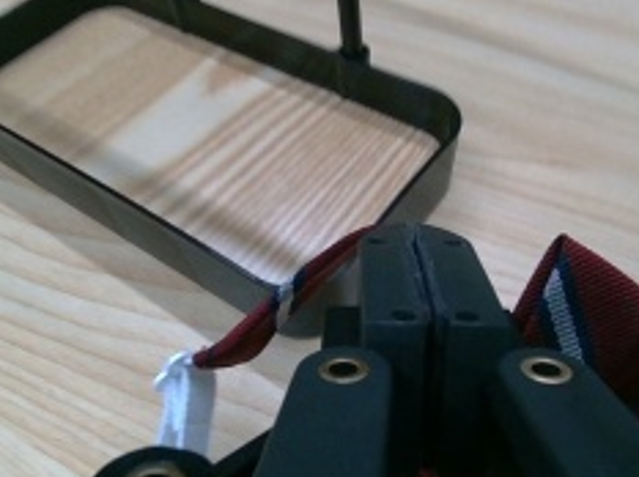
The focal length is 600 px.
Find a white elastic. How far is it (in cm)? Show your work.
Location: (185, 385)
Opposite edges: (163, 398), (212, 405)
Apparent span = sqrt((212 - 163)**2 + (405 - 398)**2) = 49 px
Actual span ~ 1.4 cm
Distance from the camera = focal length * actual span / apparent span = 600 * 1.4 / 49 = 17.1 cm
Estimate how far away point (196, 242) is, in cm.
17.4
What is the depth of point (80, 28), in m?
0.276
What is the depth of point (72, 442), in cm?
17.1
